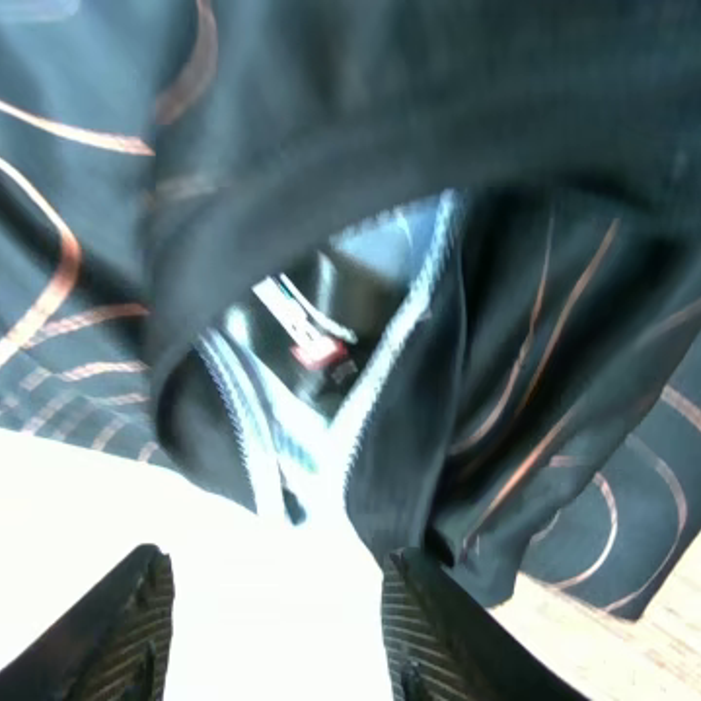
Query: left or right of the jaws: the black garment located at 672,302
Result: Right
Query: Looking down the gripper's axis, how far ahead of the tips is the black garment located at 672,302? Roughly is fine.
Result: 6 cm
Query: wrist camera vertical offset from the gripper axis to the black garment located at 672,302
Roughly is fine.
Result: Up 2 cm
